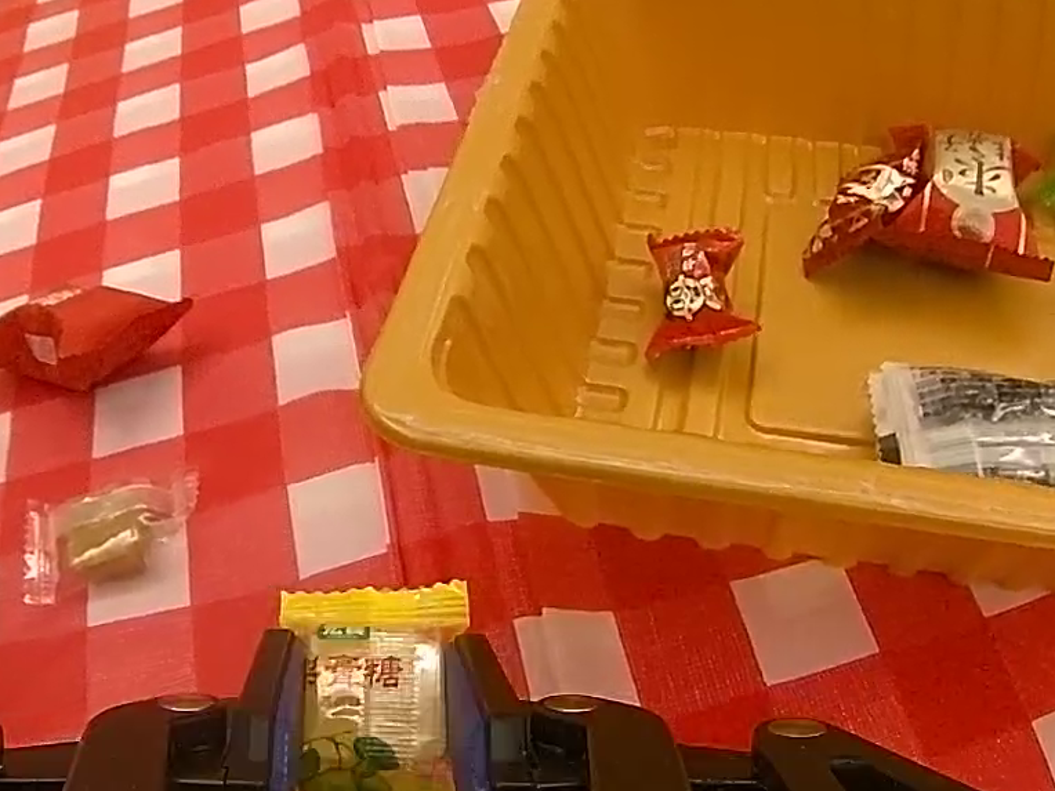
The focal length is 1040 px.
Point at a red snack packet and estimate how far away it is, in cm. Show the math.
Pixel: (72, 337)
Opposite edges: (68, 389), (83, 290)
Size in the image = √((83 - 68)² + (389 - 290)²) = 100 px
Physical size ≈ 2.9 cm
Depth = focal length · physical size / size in the image = 1040 · 2.9 / 100 = 30.2 cm
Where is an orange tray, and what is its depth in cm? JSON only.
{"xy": [678, 76], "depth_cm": 31.7}
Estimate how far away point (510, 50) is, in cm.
26.5
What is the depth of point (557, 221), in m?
0.261
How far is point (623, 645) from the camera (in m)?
0.219
